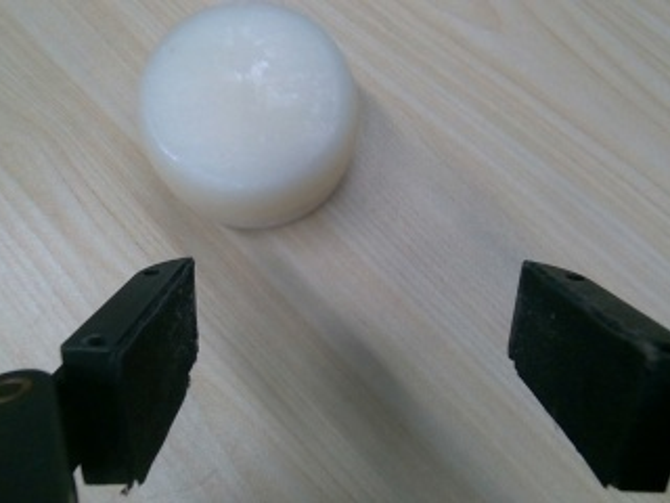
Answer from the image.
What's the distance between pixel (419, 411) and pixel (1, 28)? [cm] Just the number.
20.7

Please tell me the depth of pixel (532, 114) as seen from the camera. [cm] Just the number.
17.1

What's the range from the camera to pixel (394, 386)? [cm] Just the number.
14.6

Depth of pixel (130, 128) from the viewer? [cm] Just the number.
16.0

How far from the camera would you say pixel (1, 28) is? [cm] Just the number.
16.5

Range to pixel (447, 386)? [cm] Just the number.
14.8

